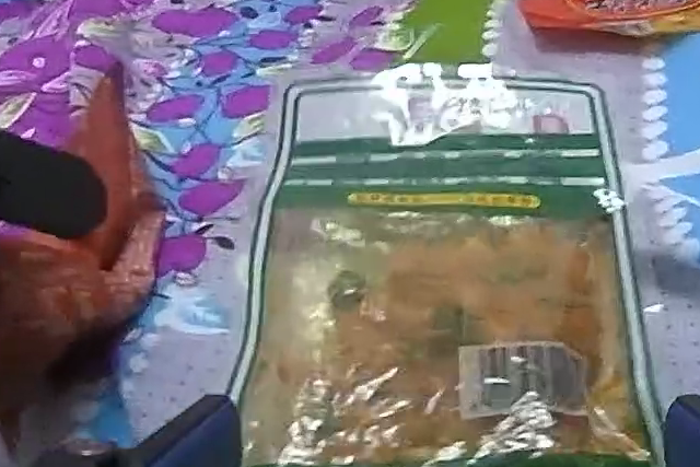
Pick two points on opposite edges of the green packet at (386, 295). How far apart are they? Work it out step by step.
True size ~ 9.5 cm
Opposite edges: (248, 299), (633, 290)
Size in the image = sqrt((633 - 248)**2 + (299 - 290)**2) = 385 px
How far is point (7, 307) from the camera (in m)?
0.177
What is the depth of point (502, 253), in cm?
20.2
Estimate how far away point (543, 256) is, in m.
0.201
